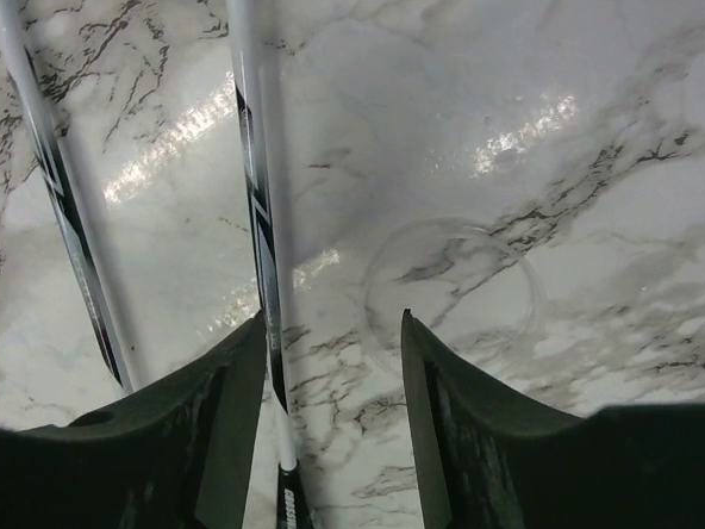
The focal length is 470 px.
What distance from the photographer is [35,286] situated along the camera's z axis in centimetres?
18.1

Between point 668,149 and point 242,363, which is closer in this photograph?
point 242,363

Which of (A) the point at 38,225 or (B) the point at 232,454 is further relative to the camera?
(A) the point at 38,225

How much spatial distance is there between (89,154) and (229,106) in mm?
52

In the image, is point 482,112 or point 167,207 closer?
point 482,112

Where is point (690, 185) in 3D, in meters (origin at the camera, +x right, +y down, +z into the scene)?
(0.107, -0.025, 0.146)

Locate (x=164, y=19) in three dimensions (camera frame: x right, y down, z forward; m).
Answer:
(-0.054, -0.071, 0.134)

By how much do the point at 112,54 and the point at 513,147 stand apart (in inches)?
4.93

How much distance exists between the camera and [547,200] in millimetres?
152

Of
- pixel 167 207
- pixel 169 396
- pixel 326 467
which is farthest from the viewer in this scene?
pixel 326 467

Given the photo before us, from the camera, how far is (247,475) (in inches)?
4.60

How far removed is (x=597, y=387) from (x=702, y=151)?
0.095 metres

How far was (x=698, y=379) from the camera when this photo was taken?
18.0 cm

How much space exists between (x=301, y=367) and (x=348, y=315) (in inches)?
1.27

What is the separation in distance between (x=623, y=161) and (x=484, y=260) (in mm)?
52

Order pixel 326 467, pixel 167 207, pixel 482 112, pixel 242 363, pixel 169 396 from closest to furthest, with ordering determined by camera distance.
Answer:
pixel 169 396 < pixel 242 363 < pixel 482 112 < pixel 167 207 < pixel 326 467

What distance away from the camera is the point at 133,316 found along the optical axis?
0.603 feet

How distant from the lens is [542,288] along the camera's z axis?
6.55 inches

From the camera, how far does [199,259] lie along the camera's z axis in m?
0.170

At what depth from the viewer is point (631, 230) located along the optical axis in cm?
15.4

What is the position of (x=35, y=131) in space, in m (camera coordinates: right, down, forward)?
(-0.098, -0.041, 0.142)

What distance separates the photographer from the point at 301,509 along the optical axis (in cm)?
20.6

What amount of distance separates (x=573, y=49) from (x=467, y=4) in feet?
0.107
